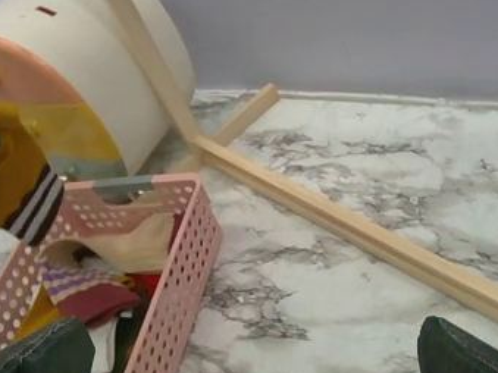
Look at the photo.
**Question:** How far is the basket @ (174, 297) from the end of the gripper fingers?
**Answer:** I'd put it at 40.7 centimeters.

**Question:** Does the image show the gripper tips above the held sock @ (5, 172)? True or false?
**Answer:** False.

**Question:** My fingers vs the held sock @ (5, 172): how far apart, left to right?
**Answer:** Should be 19.6 centimeters left.

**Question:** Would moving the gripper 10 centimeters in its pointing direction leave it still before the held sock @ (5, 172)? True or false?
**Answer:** True.

